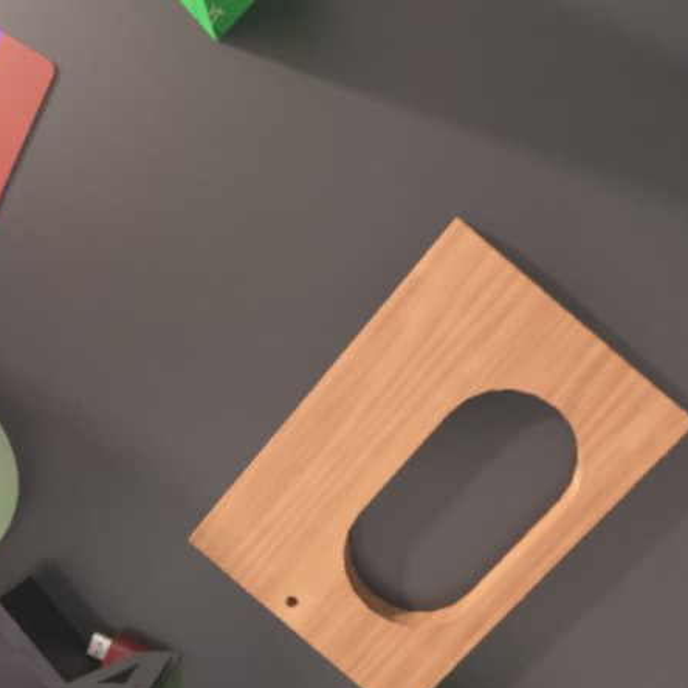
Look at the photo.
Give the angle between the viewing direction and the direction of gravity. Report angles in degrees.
12
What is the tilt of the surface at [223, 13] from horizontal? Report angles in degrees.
90
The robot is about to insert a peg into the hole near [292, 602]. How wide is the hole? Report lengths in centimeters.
0.4
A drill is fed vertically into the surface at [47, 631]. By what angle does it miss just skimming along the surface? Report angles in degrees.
0
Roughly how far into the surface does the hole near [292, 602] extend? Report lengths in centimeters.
0.6
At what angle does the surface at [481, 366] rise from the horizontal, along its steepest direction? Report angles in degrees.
0
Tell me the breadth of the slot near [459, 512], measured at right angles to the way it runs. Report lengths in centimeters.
4.5
